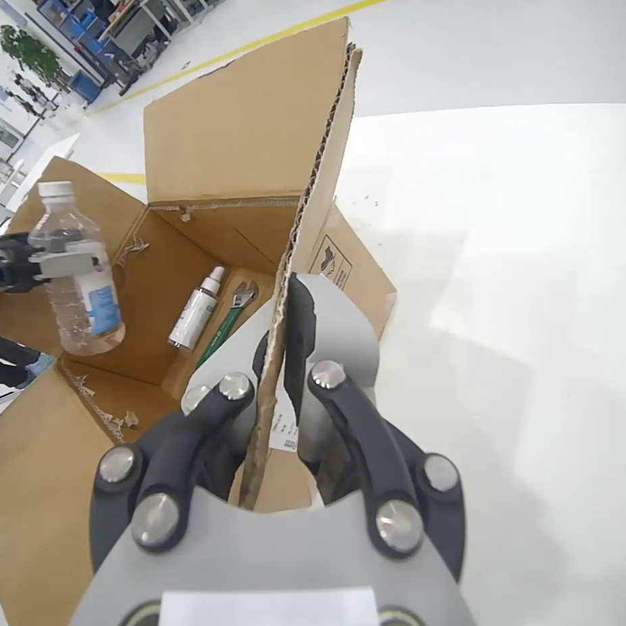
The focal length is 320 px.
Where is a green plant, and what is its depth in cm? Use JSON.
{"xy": [27, 59], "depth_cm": 484.2}
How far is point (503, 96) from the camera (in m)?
1.091
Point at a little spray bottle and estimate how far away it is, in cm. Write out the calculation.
Location: (198, 316)
Opposite edges: (178, 347), (221, 266)
Size in the image = √((221 - 178)² + (347 - 266)²) = 92 px
Real size ≈ 12.1 cm
Distance = focal length × real size / size in the image = 320 × 12.1 / 92 = 42.1 cm
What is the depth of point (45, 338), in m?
0.345
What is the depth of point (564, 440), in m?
0.223
